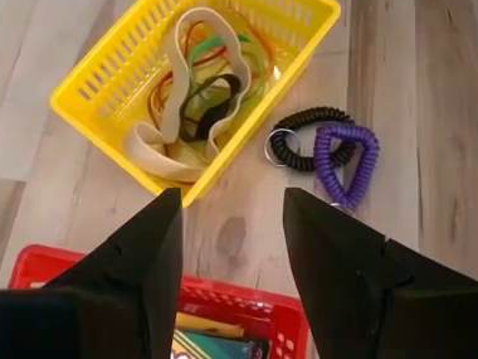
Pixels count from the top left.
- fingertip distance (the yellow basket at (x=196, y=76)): 192 mm
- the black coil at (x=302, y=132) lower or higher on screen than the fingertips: higher
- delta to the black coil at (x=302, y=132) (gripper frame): right: 57 mm; down: 40 mm; forward: 159 mm
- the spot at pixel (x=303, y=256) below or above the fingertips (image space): below
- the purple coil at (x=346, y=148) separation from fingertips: 169 mm
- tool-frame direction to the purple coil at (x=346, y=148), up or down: down
